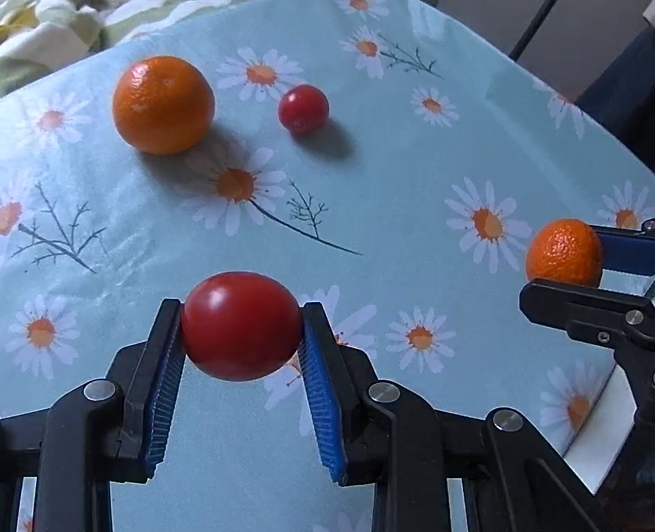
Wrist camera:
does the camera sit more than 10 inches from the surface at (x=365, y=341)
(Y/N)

N

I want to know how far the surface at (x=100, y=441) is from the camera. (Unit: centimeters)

6.6

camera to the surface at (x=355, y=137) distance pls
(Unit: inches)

10.1

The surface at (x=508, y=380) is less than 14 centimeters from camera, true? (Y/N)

N

